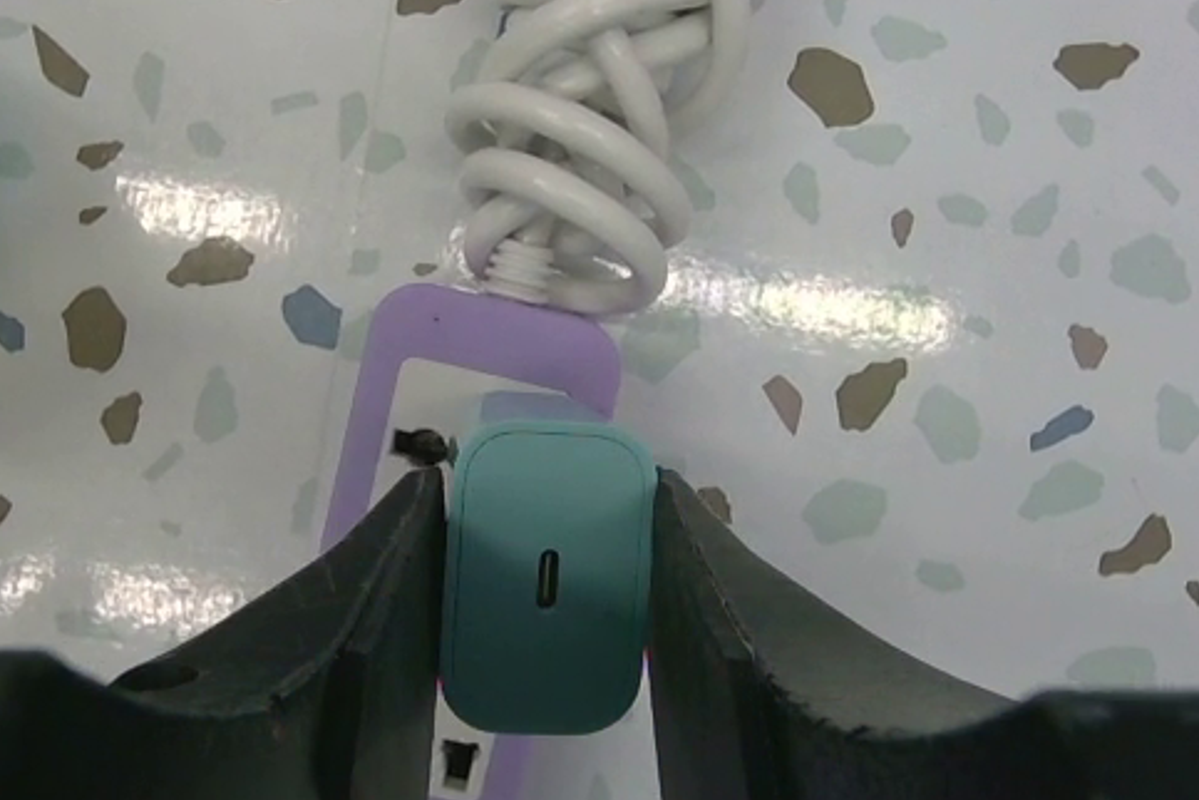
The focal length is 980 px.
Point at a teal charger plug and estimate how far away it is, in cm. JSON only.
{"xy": [552, 498], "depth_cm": 12.7}
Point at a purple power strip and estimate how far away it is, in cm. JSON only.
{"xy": [542, 349], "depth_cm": 18.2}
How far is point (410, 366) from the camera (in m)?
0.18
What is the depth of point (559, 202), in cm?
17.2
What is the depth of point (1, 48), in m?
0.22
